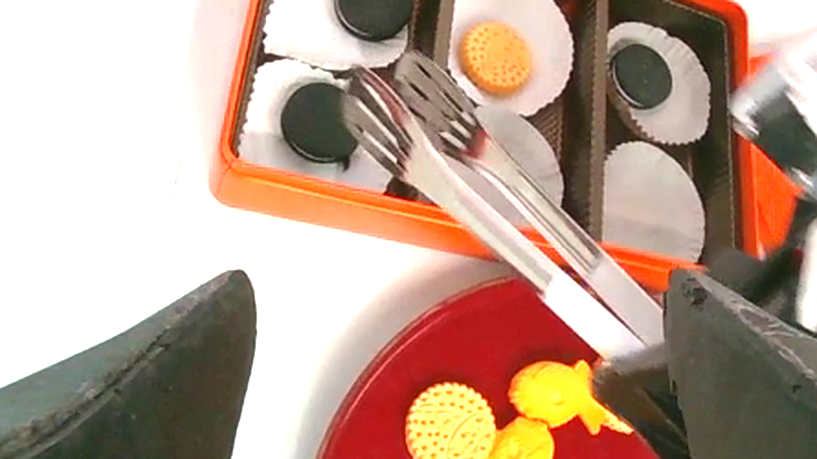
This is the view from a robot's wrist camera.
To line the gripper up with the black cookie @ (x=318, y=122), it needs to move 0.081 m left.
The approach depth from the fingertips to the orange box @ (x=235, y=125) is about 0.193 m.
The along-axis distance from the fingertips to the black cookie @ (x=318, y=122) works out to 0.231 m.
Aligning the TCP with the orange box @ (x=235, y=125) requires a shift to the left.
